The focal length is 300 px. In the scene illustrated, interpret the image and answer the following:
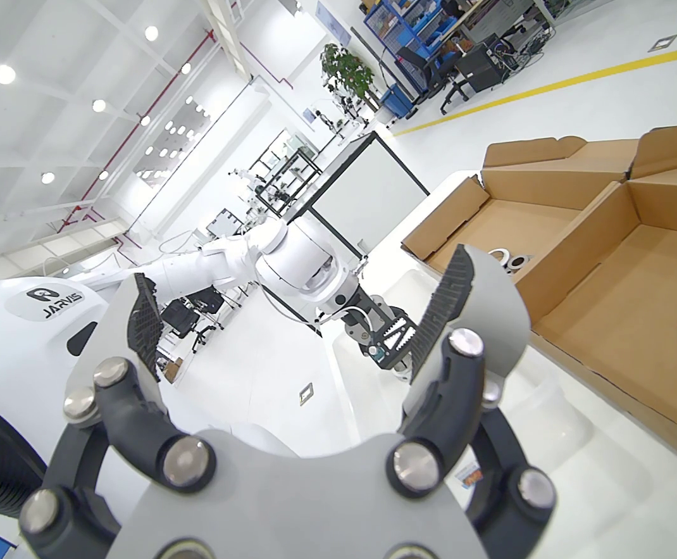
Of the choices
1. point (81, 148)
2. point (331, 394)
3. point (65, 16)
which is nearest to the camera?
point (331, 394)

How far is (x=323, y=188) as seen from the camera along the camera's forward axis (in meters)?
1.09

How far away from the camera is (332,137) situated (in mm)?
5362

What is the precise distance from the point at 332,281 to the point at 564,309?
0.30 m

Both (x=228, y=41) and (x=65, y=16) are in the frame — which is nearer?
(x=65, y=16)

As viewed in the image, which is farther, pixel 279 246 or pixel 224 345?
pixel 224 345

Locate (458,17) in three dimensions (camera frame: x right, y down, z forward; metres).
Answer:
(1.422, -3.071, 3.368)

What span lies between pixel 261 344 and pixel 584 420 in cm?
326.5

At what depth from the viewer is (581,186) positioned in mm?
447

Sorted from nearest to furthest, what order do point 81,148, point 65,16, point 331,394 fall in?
point 331,394 < point 65,16 < point 81,148

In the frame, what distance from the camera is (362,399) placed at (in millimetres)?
550

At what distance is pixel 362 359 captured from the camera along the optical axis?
62.6 cm

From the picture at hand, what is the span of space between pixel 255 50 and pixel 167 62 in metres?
1.59

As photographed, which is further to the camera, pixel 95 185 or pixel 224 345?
pixel 95 185

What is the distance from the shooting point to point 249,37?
5.08 m

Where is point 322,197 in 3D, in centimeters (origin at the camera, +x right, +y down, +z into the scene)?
(-6.8, -29.7, 110.4)

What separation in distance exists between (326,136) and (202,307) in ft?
12.36

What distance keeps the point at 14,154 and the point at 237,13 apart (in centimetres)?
424.3

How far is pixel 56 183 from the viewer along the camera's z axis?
428.6 centimetres

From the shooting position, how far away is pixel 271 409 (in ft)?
7.59

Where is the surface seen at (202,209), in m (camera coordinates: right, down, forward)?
(-2.696, -1.350, 5.626)

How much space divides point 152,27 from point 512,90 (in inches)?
183.18

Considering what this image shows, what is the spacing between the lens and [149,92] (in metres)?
4.75
